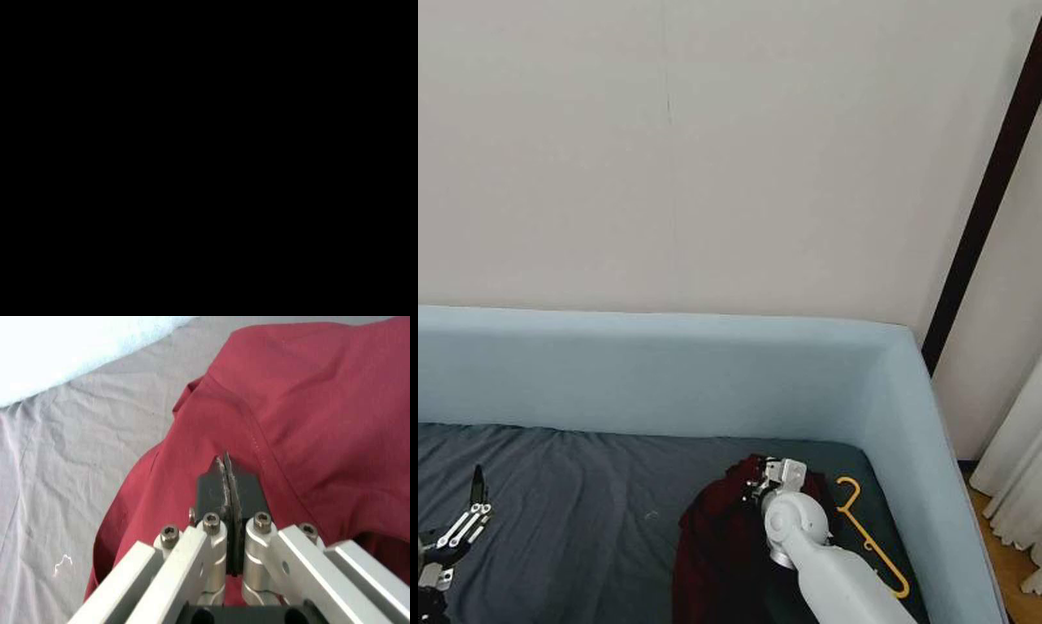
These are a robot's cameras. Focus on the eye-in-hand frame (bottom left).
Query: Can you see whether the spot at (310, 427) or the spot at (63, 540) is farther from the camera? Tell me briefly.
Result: The spot at (63, 540) is deeper.
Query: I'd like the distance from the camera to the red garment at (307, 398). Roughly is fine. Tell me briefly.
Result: Approximately 15 cm.
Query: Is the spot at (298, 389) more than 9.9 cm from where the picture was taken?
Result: yep
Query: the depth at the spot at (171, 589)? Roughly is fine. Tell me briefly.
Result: I'd estimate 6 cm.
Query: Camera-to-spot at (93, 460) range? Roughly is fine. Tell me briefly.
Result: Close to 32 cm.
